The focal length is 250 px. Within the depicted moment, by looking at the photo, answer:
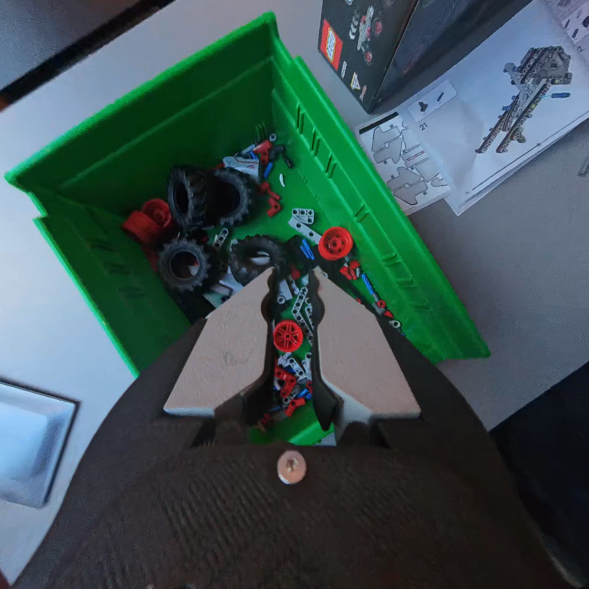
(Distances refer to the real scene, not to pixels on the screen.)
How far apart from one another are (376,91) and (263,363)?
28.8cm

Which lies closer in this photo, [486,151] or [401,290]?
[401,290]

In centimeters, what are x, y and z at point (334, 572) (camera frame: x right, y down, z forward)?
(0.6, 4.3, 3.8)

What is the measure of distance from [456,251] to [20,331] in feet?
1.566

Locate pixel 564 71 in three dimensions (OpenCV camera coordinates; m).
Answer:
(0.271, -0.223, 0.247)

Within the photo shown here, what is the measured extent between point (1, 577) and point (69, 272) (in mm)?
361

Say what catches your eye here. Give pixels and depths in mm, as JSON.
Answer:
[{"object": "vivid green bin", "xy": [204, 105], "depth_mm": 195}]

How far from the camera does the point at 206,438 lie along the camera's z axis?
6.1 centimetres

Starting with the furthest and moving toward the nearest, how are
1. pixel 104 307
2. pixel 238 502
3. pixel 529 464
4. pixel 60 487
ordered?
pixel 529 464 > pixel 60 487 > pixel 104 307 > pixel 238 502

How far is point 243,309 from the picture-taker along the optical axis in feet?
0.325

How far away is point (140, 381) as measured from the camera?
0.233 ft

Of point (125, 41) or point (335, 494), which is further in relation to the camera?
point (125, 41)

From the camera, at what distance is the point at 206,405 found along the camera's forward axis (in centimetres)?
6.5

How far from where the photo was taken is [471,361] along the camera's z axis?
27.2 centimetres

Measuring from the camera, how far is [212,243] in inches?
10.41

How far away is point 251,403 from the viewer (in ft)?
0.227

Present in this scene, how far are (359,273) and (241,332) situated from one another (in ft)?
0.658

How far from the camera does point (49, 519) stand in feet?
0.853
